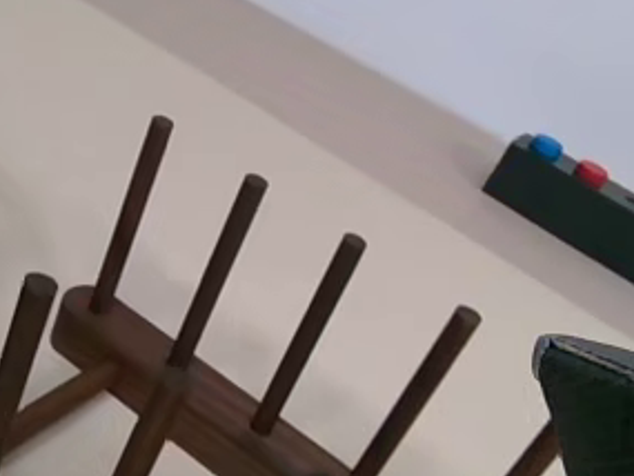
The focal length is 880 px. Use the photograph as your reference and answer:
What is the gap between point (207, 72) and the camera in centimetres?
60.9

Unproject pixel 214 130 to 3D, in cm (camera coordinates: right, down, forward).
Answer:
(-6.2, -6.4, 53.0)

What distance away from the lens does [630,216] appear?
60.0 centimetres

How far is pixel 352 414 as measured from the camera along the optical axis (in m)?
0.338

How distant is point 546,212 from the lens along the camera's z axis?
61.9cm

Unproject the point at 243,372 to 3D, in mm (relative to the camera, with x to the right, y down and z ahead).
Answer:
(-28, 51, 330)

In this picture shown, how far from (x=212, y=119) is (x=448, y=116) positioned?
0.855 feet

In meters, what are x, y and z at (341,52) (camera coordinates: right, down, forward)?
(0.018, -0.157, 0.779)

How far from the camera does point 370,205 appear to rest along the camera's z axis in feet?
1.752

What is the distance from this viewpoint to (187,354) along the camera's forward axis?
0.986ft

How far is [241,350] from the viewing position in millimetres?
341

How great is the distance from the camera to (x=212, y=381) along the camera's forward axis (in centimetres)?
31.6

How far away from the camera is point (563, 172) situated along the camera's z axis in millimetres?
615

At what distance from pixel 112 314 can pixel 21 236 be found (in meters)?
0.060
